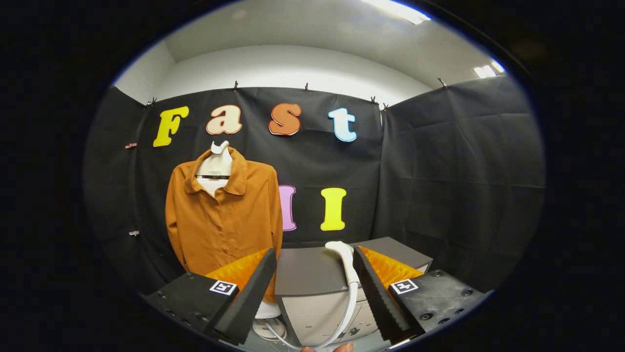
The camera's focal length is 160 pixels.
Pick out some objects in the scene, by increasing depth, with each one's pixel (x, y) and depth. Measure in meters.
orange shirt: [207, 232], 0.430 m
white garment hanger: [218, 165], 0.478 m
white garment steamer head: [345, 251], 0.505 m
orange letter: [225, 119], 0.817 m
orange letter: [285, 121], 0.933 m
pink letter: [286, 192], 0.958 m
blue letter: [341, 116], 1.024 m
yellow letter: [333, 197], 1.048 m

